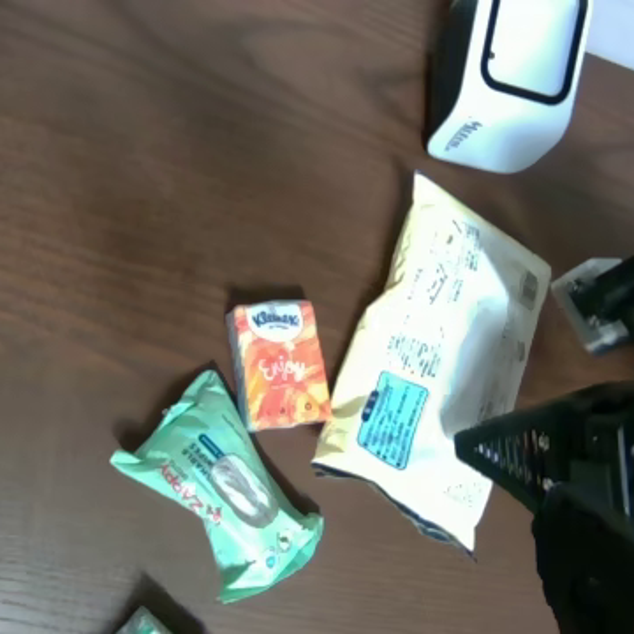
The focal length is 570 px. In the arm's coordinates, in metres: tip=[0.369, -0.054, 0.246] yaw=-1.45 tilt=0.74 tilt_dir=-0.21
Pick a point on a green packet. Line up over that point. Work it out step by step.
Green packet: pixel (194, 464)
Where the gripper would land: (131, 473)
Error right in the picture: about 0.032 m
Error up in the picture: about 0.005 m
Picture right, in the arm's axes = (cos(yaw), sin(yaw)) = (cos(-1.45), sin(-1.45)) = (0.121, -0.993)
Picture up, in the arm's axes = (-sin(yaw), cos(yaw)) = (0.993, 0.121)
Move = error right * picture right + error up * picture up = 0.032 * (0.121, -0.993) + 0.005 * (0.993, 0.121) = (0.009, -0.031) m
Goal = tip + move = (0.369, -0.054) + (0.009, -0.031) = (0.378, -0.085) m
Length of the move = sqrt(0.009^2 + (-0.031)^2) = 0.032 m
Lined up already (within 0.02 m)? 0.032 >= 0.02, so no
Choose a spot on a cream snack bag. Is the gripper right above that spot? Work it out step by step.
Cream snack bag: pixel (434, 367)
Where the gripper would land: (131, 473)
Error right in the picture: about 0.186 m
Error up in the picture: about 0.066 m
Picture right, in the arm's axes = (cos(yaw), sin(yaw)) = (cos(-1.45), sin(-1.45)) = (0.121, -0.993)
Picture up, in the arm's axes = (-sin(yaw), cos(yaw)) = (0.993, 0.121)
Move = error right * picture right + error up * picture up = 0.186 * (0.121, -0.993) + 0.066 * (0.993, 0.121) = (0.088, -0.177) m
Goal = tip + move = (0.369, -0.054) + (0.088, -0.177) = (0.457, -0.231) m
Length of the move = sqrt(0.088^2 + (-0.177)^2) = 0.198 m
Lined up (within 0.02 m)? 0.198 >= 0.02, so no
